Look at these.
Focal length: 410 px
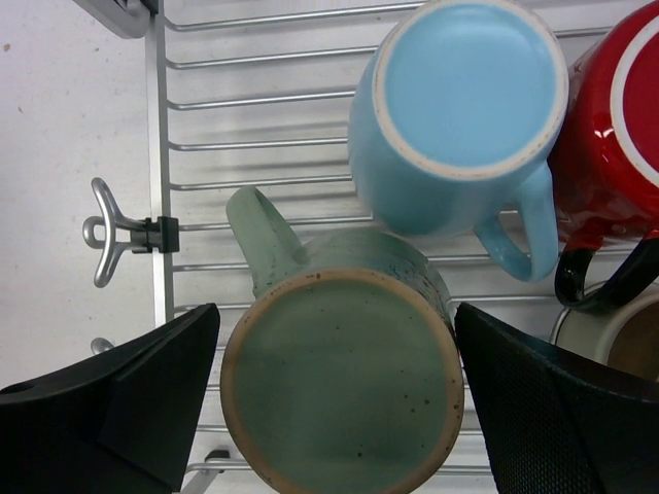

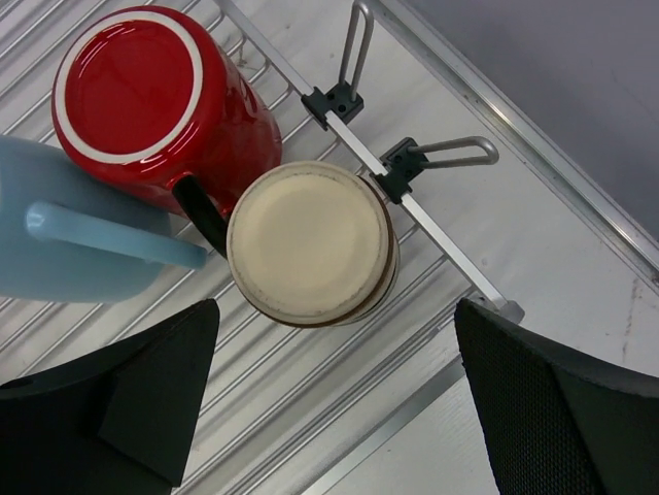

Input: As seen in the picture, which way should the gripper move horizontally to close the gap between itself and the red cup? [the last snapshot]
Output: left
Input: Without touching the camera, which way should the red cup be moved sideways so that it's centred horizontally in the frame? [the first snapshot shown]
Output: left
